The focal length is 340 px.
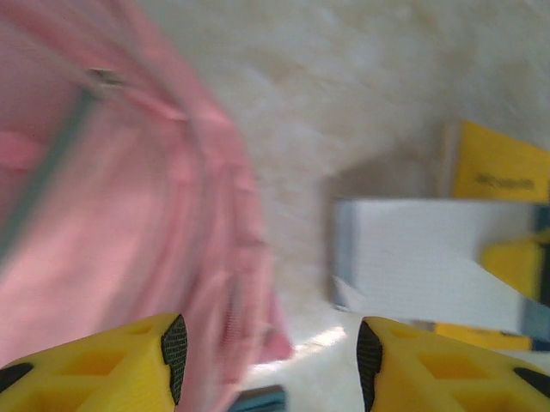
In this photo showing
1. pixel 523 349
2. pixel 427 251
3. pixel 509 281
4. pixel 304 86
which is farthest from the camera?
pixel 523 349

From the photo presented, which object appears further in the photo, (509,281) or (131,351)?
(509,281)

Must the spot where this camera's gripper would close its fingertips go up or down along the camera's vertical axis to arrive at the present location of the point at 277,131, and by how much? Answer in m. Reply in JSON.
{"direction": "up", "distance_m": 0.094}

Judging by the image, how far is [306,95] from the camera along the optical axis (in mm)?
273

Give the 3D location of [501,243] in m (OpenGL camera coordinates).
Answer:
(0.156, -0.023, -0.225)

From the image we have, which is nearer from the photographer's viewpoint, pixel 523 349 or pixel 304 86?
pixel 304 86

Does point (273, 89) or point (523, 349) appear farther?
point (523, 349)

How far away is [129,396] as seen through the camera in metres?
0.060

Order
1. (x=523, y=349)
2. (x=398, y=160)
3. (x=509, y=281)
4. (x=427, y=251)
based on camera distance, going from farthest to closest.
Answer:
(x=523, y=349), (x=398, y=160), (x=427, y=251), (x=509, y=281)

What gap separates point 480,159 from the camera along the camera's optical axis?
31.6cm

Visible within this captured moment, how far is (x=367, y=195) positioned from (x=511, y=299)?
0.127 meters

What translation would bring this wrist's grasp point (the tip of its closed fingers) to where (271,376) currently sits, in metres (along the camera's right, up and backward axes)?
(0.001, -0.097, -0.169)

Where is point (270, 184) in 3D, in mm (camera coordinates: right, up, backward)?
(1, 18, -262)

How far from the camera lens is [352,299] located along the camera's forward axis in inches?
10.51

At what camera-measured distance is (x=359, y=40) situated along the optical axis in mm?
290

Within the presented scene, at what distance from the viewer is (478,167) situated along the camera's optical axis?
315 millimetres

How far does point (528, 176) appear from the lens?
1.114 ft

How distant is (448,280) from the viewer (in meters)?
0.241

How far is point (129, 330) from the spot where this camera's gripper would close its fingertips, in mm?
37

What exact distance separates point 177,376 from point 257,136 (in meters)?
0.198

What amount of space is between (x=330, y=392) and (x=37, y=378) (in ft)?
0.879

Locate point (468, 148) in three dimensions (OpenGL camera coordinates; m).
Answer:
(0.185, 0.056, -0.310)

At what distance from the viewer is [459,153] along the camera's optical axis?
1.007 ft

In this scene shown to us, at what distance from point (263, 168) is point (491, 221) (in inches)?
6.45

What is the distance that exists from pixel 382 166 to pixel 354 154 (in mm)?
31

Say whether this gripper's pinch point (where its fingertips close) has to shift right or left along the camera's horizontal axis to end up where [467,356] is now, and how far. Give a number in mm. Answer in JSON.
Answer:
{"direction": "right", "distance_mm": 40}

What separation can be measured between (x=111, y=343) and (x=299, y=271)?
20.7 cm
